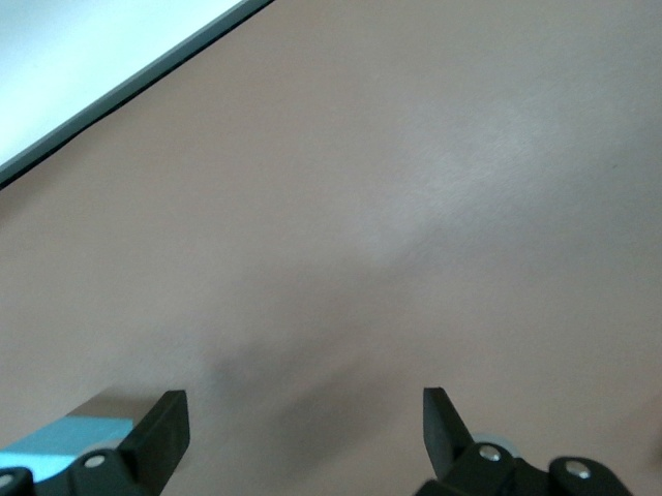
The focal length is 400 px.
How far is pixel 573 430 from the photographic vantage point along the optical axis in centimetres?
28.0

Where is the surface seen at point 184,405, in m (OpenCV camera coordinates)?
(-0.055, 0.058, 0.147)

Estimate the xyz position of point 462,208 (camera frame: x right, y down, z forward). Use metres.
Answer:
(0.093, -0.030, 0.288)

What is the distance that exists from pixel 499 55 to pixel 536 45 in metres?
0.026

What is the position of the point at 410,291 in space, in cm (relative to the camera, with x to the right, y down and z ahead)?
(5.6, 3.1, 29.1)

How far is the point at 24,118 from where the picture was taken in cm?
32.8

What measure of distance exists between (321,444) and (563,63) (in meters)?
0.328

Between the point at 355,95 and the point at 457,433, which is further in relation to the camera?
the point at 355,95

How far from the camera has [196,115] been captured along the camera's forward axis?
1.004ft

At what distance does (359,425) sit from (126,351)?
0.189m

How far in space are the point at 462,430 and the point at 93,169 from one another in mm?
322

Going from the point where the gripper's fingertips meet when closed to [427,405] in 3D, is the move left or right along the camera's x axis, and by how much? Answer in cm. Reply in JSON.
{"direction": "right", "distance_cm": 4.4}

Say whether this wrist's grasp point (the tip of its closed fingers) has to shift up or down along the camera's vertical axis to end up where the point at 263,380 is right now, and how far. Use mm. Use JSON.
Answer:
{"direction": "down", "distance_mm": 39}

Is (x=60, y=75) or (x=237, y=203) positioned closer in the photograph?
(x=237, y=203)

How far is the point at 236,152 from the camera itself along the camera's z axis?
30.3 cm

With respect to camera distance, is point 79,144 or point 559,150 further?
point 79,144

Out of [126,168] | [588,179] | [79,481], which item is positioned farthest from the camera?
[126,168]

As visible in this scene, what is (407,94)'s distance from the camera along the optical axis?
0.292 metres

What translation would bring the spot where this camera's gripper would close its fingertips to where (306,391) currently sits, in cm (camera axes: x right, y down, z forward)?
(-0.9, 4.6, 13.5)

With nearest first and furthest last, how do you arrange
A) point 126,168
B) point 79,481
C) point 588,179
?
point 79,481 < point 588,179 < point 126,168

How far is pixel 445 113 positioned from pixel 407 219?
0.269ft

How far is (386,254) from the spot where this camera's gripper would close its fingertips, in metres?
0.149

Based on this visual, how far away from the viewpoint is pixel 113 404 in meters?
0.313

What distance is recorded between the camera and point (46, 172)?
31.7 cm

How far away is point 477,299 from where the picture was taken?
287mm

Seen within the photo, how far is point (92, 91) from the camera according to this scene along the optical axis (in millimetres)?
322

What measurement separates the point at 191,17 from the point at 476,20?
0.217 metres
